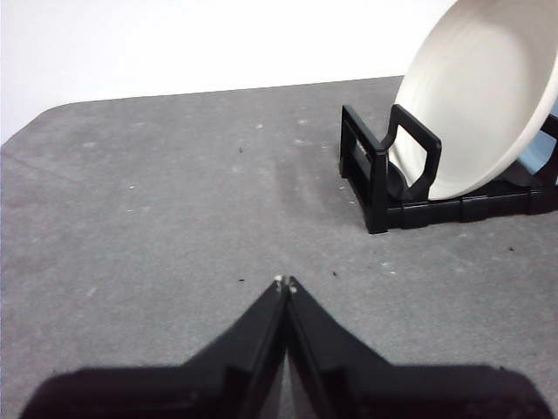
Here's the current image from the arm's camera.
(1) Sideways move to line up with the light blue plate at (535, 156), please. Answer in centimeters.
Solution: Right: 25.3 centimeters
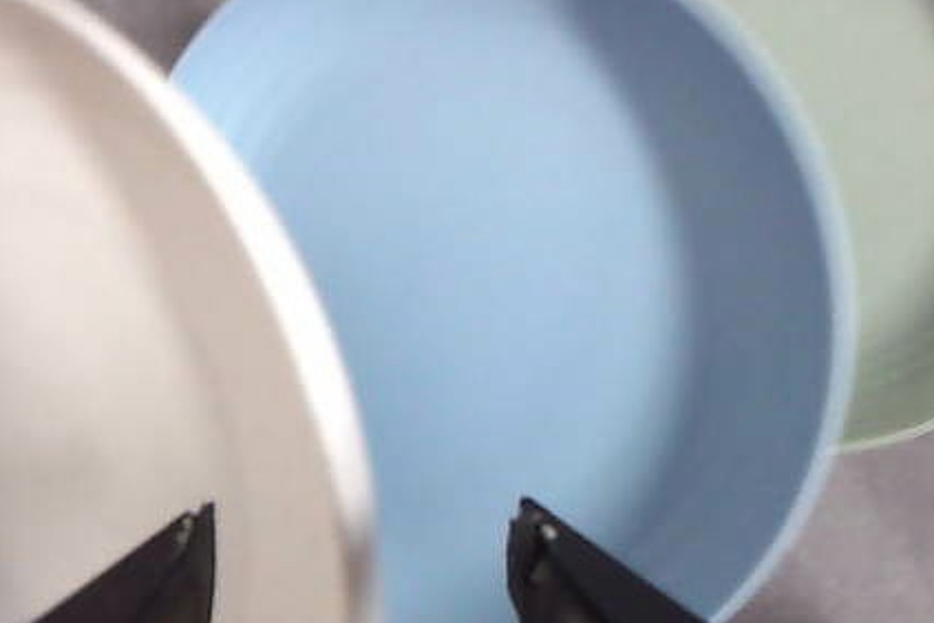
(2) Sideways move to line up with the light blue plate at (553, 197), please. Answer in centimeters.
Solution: Right: 4.7 centimeters
